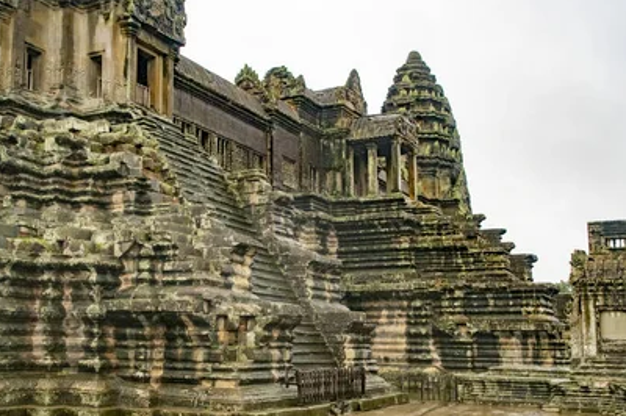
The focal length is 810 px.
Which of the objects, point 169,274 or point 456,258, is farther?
point 456,258

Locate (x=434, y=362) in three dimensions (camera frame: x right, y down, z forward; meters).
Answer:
(4.06, 5.17, 26.98)

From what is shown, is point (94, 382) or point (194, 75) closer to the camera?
point (94, 382)

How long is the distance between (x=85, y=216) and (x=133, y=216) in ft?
4.04

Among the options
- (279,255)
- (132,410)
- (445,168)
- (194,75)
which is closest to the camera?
(132,410)

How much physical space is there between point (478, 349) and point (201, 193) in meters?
11.2

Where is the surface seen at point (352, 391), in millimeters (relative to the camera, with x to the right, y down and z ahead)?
(1009, 4651, 20346)

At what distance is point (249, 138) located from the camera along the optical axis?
30823mm

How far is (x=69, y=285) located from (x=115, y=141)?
4.20m

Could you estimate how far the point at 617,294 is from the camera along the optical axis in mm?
29101

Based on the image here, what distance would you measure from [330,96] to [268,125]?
427 cm

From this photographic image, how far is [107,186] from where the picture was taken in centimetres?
1975

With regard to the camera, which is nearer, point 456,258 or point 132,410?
point 132,410

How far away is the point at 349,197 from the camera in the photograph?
32153 millimetres

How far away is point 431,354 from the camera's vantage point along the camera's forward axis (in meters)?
27.0

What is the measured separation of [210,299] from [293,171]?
54.6 feet

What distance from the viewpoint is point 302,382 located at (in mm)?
17691

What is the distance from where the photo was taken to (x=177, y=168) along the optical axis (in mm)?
21517

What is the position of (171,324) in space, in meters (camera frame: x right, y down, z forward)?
(-3.03, 2.50, 17.29)

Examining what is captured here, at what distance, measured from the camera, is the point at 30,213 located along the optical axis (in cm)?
1900

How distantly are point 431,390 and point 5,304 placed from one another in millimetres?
13328

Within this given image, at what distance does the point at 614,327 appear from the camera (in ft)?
95.6

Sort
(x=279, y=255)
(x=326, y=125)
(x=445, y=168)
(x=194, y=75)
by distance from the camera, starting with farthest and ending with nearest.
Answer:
(x=445, y=168) > (x=326, y=125) > (x=194, y=75) > (x=279, y=255)
